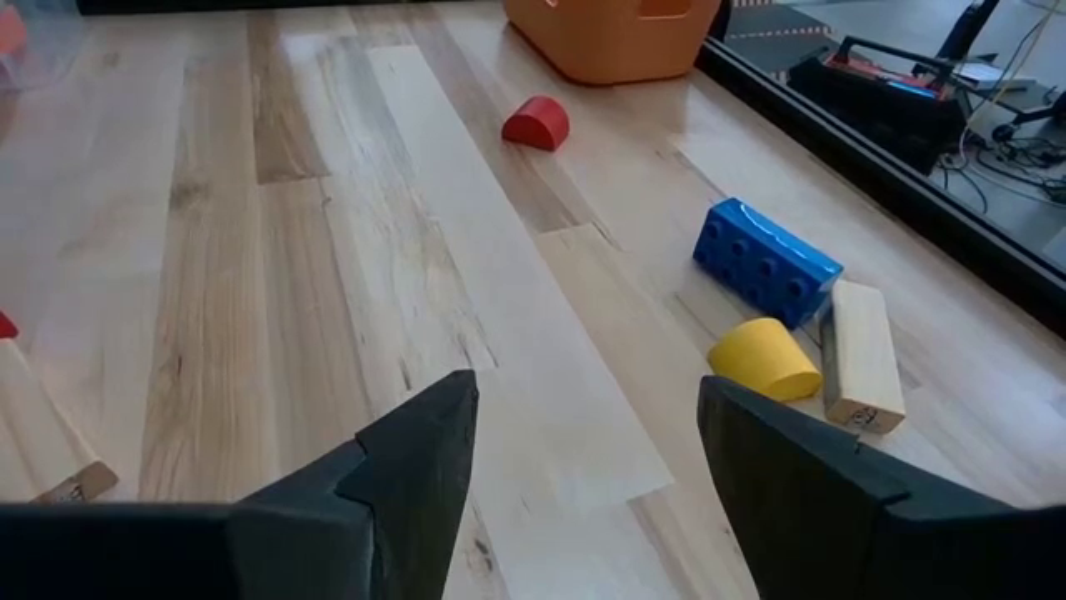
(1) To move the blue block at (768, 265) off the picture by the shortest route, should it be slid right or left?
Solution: right
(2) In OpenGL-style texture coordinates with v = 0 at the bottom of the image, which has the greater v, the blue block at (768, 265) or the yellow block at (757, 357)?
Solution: the blue block
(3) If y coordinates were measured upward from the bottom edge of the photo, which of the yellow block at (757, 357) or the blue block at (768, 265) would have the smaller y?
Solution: the yellow block
